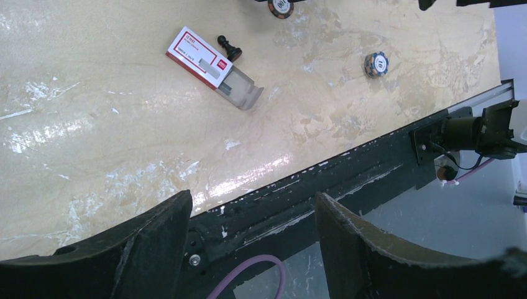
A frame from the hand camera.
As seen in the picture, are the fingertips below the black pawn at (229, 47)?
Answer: yes
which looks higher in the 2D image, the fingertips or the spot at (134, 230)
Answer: the fingertips
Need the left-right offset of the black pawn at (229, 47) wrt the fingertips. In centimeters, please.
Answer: 3.8 to the left
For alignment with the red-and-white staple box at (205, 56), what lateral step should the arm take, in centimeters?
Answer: 6.3 to the left
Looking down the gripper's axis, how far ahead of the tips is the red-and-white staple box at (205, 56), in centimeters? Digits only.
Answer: 20.7
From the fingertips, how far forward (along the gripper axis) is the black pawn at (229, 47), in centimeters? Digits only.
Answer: 23.0
